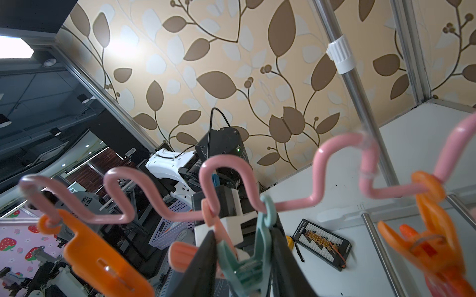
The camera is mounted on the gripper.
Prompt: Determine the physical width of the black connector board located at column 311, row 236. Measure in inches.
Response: 3 in

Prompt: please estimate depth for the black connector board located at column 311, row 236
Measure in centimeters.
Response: Depth: 47 cm.

